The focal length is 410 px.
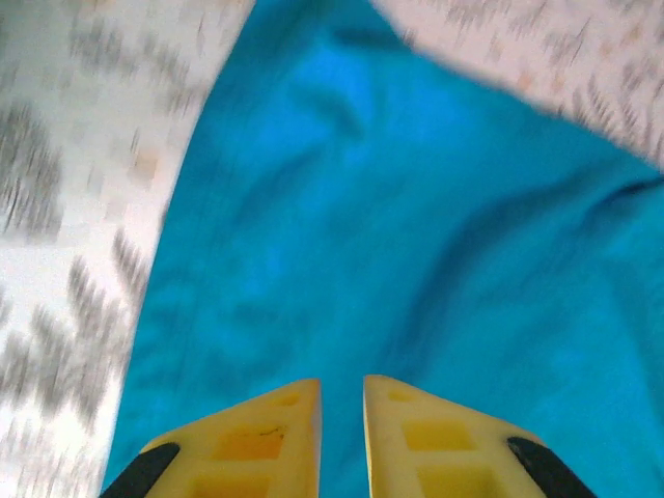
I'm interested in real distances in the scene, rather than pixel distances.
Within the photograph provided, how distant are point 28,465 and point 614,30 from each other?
41.1 cm

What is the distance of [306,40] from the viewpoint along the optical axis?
0.18 metres

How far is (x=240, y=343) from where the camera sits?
0.17m

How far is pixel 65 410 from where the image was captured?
5.76 inches

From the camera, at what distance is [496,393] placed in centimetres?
23.9

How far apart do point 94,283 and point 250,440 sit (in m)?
0.11

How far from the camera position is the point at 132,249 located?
0.15 meters

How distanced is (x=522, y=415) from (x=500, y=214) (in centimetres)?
12.7

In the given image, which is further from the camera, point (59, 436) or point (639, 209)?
point (639, 209)

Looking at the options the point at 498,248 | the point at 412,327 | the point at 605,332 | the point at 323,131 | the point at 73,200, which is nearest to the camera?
the point at 73,200

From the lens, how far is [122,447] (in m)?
0.15

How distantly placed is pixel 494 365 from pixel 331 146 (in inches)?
6.21

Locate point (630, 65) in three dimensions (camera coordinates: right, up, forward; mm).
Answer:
(217, 135, 294)

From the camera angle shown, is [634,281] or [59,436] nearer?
[59,436]

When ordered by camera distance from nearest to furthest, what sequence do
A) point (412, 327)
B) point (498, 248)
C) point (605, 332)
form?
point (412, 327)
point (498, 248)
point (605, 332)

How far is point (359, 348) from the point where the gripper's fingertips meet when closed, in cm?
10.4

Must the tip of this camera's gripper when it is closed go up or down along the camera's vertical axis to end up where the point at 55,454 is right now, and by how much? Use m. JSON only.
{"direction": "down", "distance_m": 0.040}

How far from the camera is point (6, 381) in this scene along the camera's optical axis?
0.14 m

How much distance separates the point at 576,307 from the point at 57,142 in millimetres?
293

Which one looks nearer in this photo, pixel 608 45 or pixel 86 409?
pixel 86 409

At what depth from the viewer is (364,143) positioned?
7.59 inches

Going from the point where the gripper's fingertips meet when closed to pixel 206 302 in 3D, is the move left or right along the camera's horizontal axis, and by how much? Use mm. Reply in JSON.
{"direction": "left", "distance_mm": 54}

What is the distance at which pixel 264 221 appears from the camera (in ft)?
0.57

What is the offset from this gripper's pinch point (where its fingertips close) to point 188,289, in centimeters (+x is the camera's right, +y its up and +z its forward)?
(-6.1, 1.8, 6.9)

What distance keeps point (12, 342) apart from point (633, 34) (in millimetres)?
412

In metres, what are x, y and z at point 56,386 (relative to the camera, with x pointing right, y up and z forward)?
(-0.101, -0.050, 0.145)

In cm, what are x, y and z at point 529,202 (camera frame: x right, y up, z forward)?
(11.6, 2.8, 24.1)
